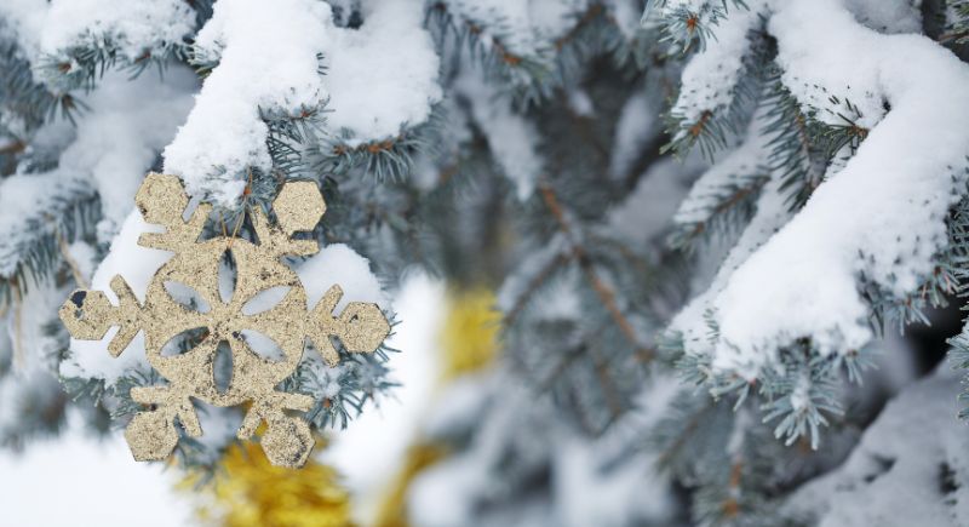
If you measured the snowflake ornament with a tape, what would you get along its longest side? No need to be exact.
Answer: ~0.10 metres
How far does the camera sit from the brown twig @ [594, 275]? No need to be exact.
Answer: ~0.45 metres
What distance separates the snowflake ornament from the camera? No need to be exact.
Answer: ~0.31 metres
